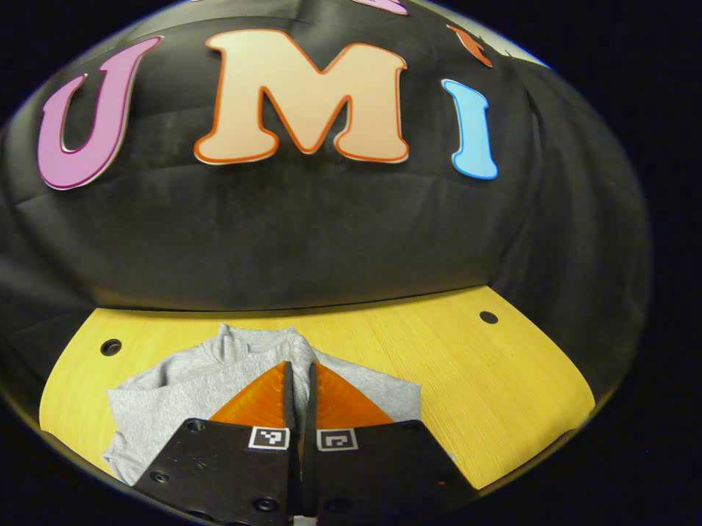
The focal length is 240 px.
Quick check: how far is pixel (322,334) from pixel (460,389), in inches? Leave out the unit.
10.9
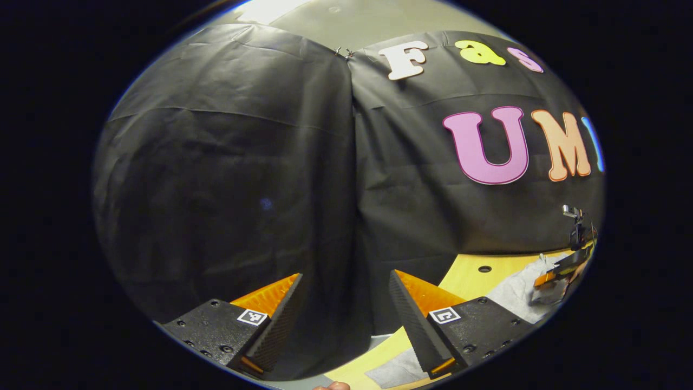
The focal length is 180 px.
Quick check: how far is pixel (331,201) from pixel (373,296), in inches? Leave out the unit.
23.1
